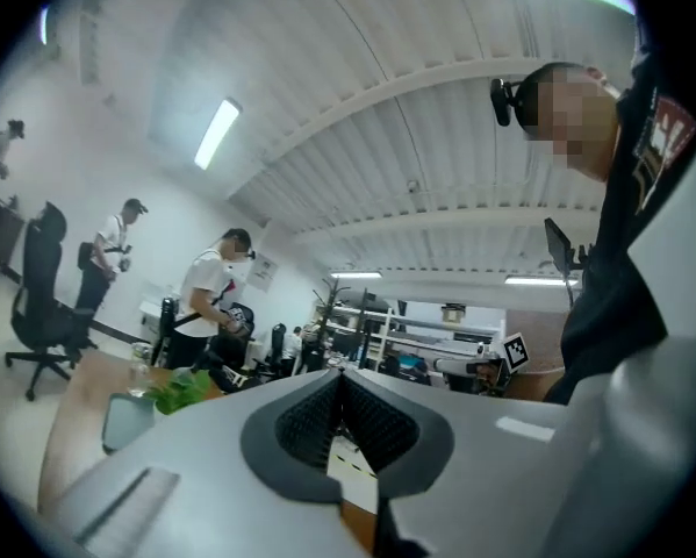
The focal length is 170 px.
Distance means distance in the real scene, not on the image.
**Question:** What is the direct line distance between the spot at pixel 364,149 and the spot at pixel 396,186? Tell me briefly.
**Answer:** About 0.57 m, straight-line.

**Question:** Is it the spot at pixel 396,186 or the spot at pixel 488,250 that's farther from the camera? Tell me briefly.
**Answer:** The farther one is the spot at pixel 488,250.

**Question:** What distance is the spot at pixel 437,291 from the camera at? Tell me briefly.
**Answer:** Approximately 3.44 m.

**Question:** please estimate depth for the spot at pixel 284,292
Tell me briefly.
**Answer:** It's roughly 3.41 m from the lens.

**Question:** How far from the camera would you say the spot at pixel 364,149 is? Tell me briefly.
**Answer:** The depth is 1.55 m.

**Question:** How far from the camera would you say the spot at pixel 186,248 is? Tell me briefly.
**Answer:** Somewhere near 2.07 m.

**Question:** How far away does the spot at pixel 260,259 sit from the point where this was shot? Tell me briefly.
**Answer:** 2.96 m or so.

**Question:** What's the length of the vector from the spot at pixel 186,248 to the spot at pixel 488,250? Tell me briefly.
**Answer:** Looks like 4.61 m.

